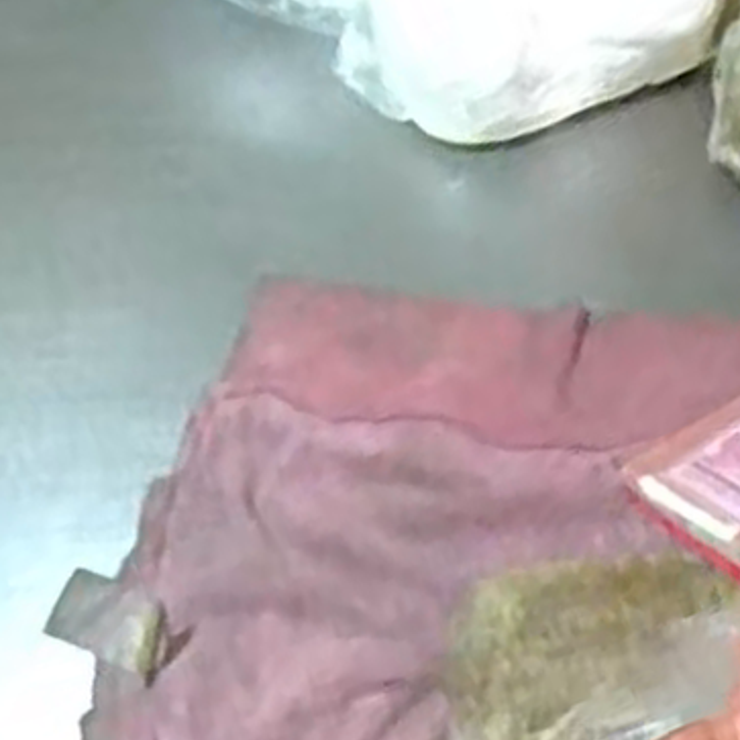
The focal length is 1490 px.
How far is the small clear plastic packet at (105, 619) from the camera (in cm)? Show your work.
Edge pixels: (57, 597), (166, 647)
True size ≈ 5.2 cm
Size in pixels = √((166 − 57)² + (647 − 597)²) = 120 px
Distance = focal length × true size ÷ size in pixels = 1490 × 5.2 ÷ 120 = 64.6 cm
